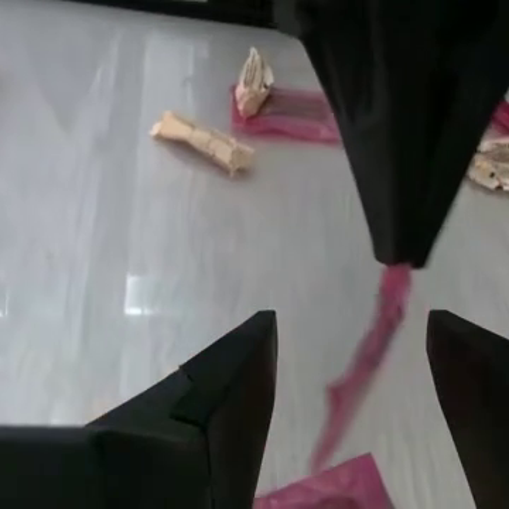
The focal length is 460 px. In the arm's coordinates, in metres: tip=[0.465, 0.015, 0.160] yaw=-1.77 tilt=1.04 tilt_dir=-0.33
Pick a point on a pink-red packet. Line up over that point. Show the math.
Pink-red packet: pixel (297, 118)
Spot straight below the gripper: (267, 488)
Error right in the picture ≈ 0.003 m
Error up in the picture ≈ 0.286 m
Picture right, in the arm's axes = (cos(yaw), sin(yaw)) = (cos(-1.77), sin(-1.77)) = (-0.198, -0.980)
Picture up, in the arm's axes = (-sin(yaw), cos(yaw)) = (0.980, -0.198)
Move = error right × picture right + error up × picture up = 0.003 × (-0.198, -0.980) + 0.286 × (0.980, -0.198) = (0.280, -0.060) m
Goal = tip + move = (0.465, 0.015) + (0.280, -0.060) = (0.745, -0.045) m
Distance to move = √(0.280² + (-0.060)²) = 0.286 m
Lined up before the move (within 0.02 m)? 0.286 ≥ 0.02, so no
